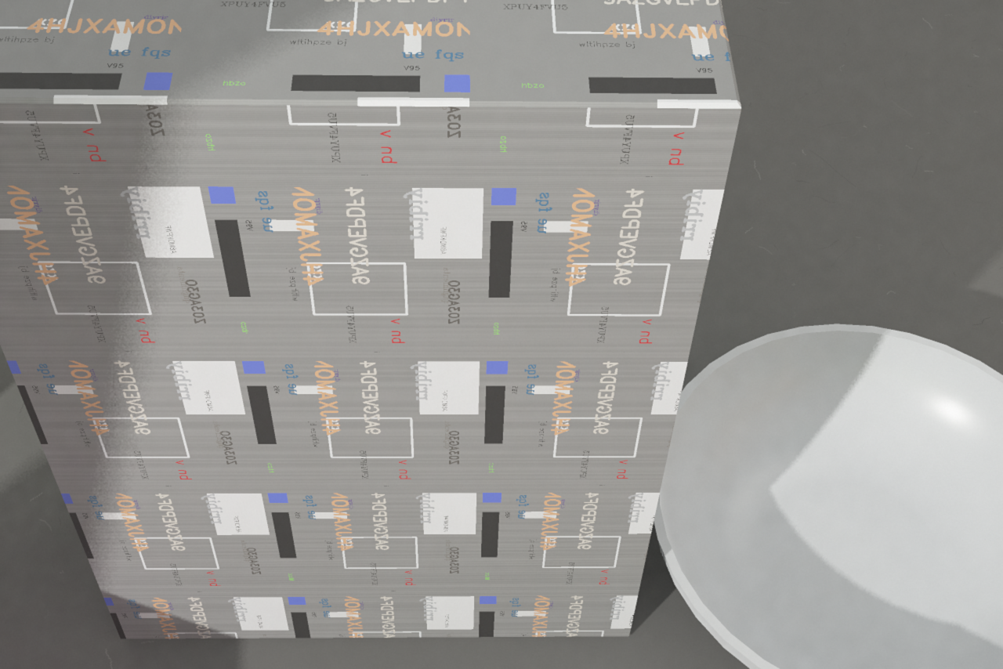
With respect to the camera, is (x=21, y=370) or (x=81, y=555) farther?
(x=81, y=555)

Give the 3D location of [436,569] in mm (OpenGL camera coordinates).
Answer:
(-19, -69, -409)

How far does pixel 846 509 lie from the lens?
0.474m

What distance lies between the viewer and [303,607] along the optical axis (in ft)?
1.398

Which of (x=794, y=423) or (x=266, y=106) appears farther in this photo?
(x=794, y=423)

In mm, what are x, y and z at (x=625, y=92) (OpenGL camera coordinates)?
(24, 48, -272)

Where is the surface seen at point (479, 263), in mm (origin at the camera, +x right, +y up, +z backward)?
(-5, 16, -305)

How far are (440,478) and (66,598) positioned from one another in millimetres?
155

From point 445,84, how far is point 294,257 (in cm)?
5.6

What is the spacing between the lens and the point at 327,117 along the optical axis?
271mm

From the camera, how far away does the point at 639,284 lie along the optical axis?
31.1 centimetres

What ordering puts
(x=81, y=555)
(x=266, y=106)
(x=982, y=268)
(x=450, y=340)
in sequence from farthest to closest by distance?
(x=982, y=268) > (x=81, y=555) > (x=450, y=340) > (x=266, y=106)

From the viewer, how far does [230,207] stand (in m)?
0.290

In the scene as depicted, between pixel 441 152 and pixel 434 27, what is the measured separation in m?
0.026

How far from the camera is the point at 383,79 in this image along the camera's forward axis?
0.272m

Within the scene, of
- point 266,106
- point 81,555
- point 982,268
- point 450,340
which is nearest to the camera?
point 266,106

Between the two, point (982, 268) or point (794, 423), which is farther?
point (982, 268)

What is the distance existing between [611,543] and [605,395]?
0.236 feet

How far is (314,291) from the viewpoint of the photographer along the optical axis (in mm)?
311

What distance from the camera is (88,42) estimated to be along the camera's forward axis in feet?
0.909

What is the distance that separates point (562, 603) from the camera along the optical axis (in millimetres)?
427

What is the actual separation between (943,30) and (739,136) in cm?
12.8

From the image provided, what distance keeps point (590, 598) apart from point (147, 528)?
0.441 ft
